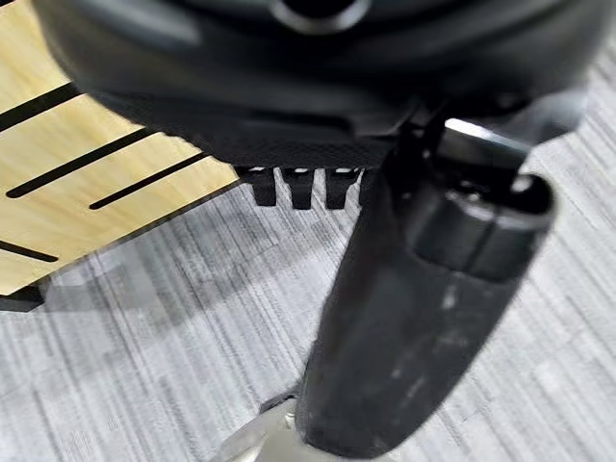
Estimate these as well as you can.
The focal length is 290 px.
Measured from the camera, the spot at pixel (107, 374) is 54.6 centimeters away.
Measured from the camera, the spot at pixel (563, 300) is 62.0 centimeters away.
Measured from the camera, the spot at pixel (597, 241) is 66.9 centimeters away.
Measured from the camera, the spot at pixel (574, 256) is 65.4 centimeters away.
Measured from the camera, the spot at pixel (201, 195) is 56.1 centimeters away.
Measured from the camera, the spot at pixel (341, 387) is 7.3 centimeters away.
